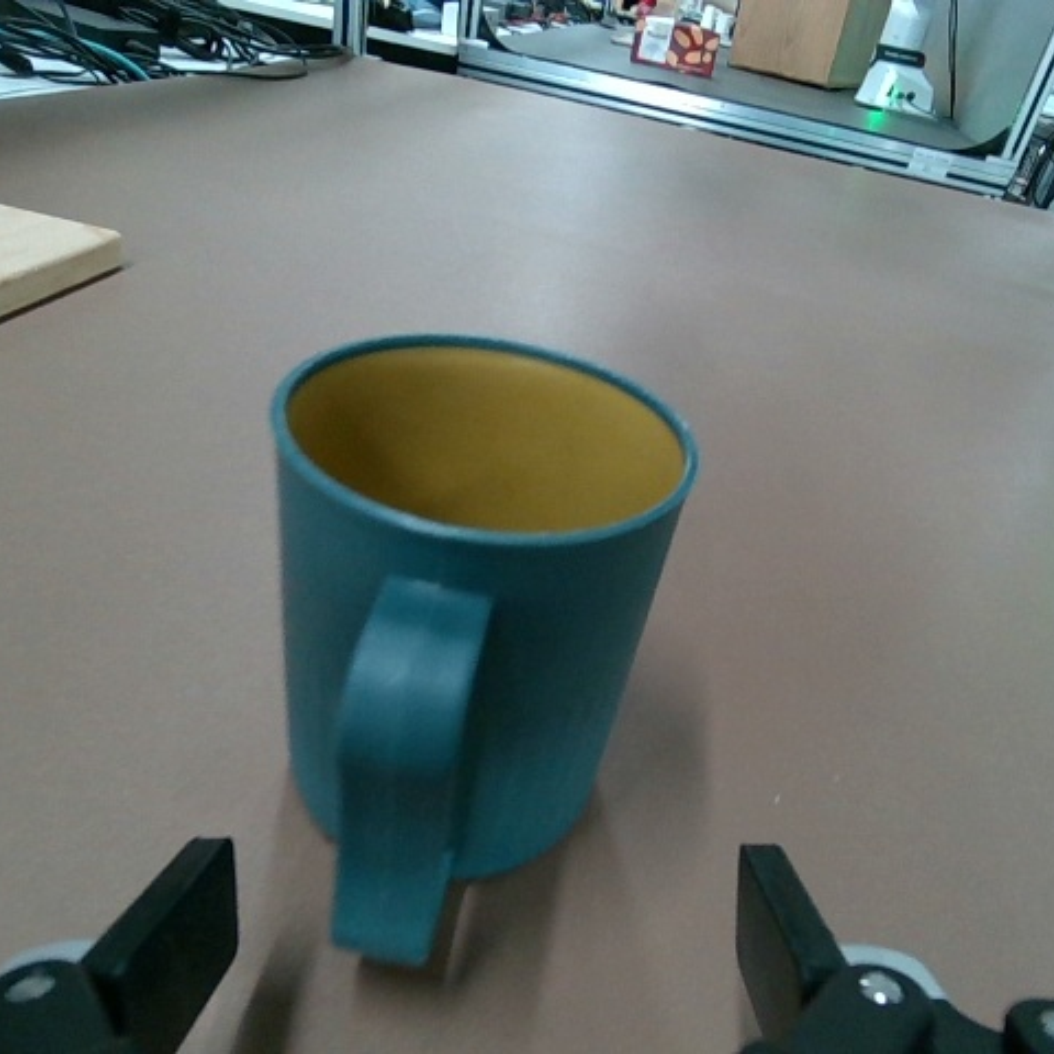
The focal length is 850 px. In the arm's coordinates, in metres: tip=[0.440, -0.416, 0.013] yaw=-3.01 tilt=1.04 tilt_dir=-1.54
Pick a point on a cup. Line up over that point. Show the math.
Cup: at (481, 492)
Going straight down, the gripper lands at: (479, 917)
Offset right in the image ≈ -0.009 m
Offset up in the image ≈ 0.077 m
Image right, in the arm's axes = (cos(yaw), sin(yaw)) = (cos(-3.01), sin(-3.01)) = (-0.991, -0.131)
Image up, in the arm's axes = (-sin(yaw), cos(yaw)) = (0.131, -0.991)
Move = offset right * image right + offset up * image up = -0.009 * (-0.991, -0.131) + 0.077 * (0.131, -0.991) = (0.019, -0.075) m
Target = tip + move = (0.440, -0.416) + (0.019, -0.075) = (0.459, -0.491) m
Distance to move = sqrt(0.019^2 + (-0.075)^2) = 0.077 m
Lined up before the move (within 0.02 m)? 0.077 >= 0.02, so no
